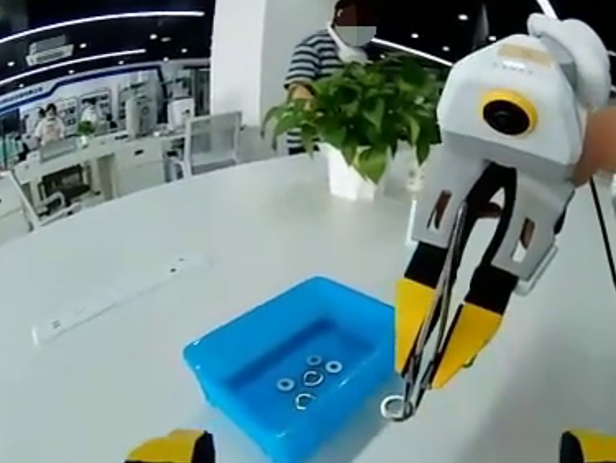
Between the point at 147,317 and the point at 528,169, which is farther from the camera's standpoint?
the point at 147,317

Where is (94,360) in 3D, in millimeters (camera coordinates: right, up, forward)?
(-245, -126, 313)

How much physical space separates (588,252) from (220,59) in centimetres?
371.0

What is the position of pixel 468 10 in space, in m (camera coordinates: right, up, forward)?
(2.020, 3.261, 3.830)

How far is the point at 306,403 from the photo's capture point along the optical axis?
0.262 metres

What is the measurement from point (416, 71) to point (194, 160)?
2.155 m

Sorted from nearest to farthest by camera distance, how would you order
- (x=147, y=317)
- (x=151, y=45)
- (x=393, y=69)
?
(x=147, y=317)
(x=393, y=69)
(x=151, y=45)

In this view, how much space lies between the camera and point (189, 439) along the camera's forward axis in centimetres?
9.3

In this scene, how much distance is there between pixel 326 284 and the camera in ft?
1.151

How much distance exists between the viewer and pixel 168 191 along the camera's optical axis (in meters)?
0.957

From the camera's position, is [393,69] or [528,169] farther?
[393,69]

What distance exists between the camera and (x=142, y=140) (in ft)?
7.719

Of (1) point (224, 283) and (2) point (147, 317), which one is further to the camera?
(1) point (224, 283)

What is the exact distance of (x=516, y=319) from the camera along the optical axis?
349 millimetres

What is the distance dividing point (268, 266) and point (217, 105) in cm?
347.3

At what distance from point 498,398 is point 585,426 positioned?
0.090 metres

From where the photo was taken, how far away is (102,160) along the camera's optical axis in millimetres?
2494

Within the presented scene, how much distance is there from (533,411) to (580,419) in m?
0.050

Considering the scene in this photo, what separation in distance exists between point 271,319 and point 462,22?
5522 mm

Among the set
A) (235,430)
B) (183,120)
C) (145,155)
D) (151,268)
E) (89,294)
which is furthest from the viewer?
(183,120)

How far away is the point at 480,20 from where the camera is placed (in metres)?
1.502

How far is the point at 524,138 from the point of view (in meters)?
0.137

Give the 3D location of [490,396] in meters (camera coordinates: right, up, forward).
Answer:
(0.156, -0.144, 0.248)
